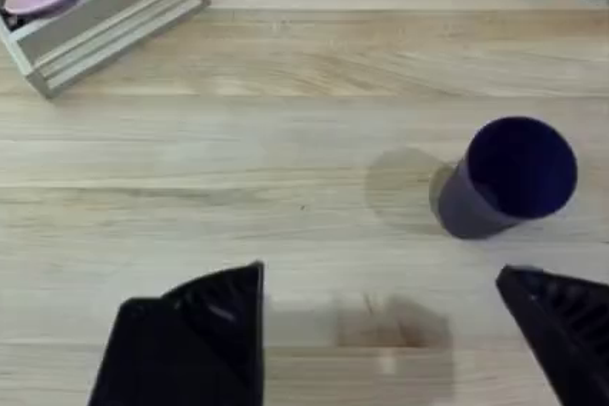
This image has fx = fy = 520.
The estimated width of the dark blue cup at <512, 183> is 100 millimeters.
